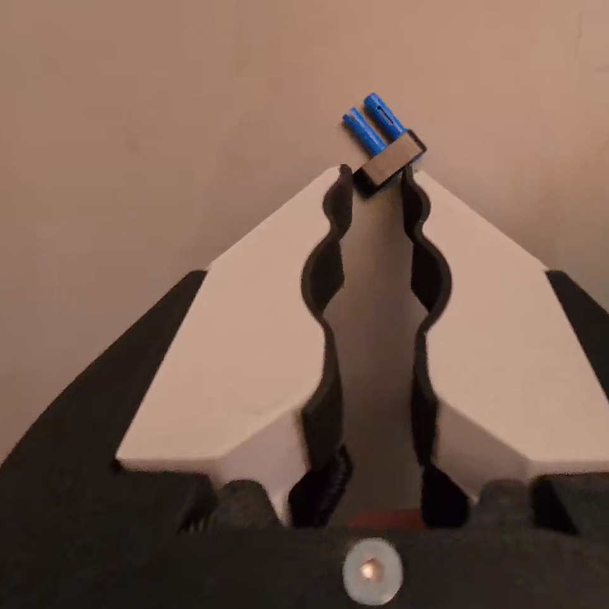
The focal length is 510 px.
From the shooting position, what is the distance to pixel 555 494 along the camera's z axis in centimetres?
6.2

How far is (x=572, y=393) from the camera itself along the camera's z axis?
0.229ft

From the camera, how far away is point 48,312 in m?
0.156

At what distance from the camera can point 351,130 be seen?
0.148m

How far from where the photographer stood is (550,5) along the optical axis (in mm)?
142

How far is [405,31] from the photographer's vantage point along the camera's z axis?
0.475ft

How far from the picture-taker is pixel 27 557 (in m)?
0.064

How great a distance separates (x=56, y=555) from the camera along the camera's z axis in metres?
0.064

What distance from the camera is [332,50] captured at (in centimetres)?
14.6
